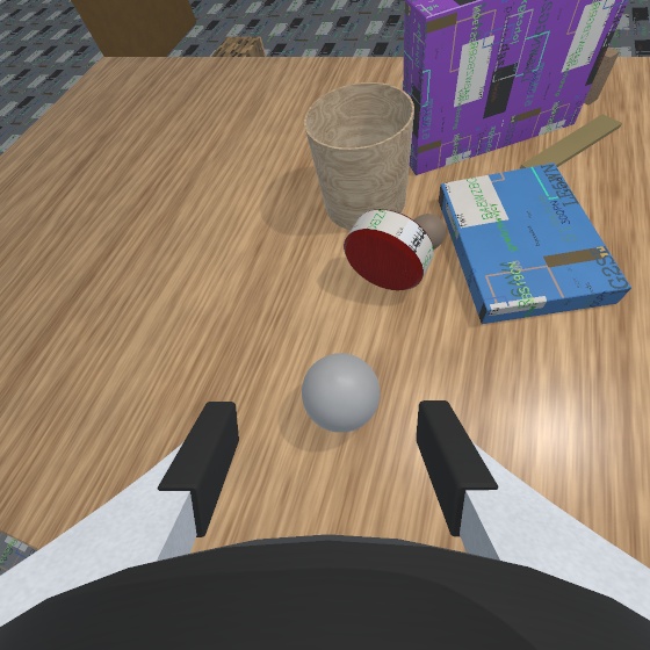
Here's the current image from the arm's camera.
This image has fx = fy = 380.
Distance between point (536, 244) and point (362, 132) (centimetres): 23.5 cm
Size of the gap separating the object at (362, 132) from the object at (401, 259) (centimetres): 3.5 cm
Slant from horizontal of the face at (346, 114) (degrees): 88°
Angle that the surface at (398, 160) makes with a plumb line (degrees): 3°
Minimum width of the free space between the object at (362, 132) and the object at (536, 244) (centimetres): 3.8 cm
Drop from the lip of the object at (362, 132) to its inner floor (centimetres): 10.6 cm
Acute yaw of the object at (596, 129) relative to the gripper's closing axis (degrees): 33°
